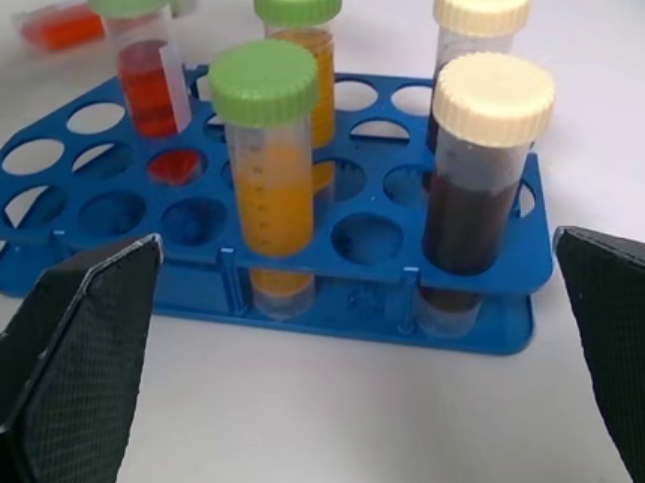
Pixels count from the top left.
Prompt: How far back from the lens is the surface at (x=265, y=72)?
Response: Roughly 178 millimetres

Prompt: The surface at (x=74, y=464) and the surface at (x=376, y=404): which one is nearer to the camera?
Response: The surface at (x=74, y=464)

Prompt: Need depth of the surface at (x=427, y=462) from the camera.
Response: Roughly 213 millimetres

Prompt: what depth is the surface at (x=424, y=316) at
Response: Roughly 238 millimetres

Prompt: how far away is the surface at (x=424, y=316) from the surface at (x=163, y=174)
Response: Roughly 128 millimetres

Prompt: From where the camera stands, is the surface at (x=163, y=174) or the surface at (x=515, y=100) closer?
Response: The surface at (x=515, y=100)

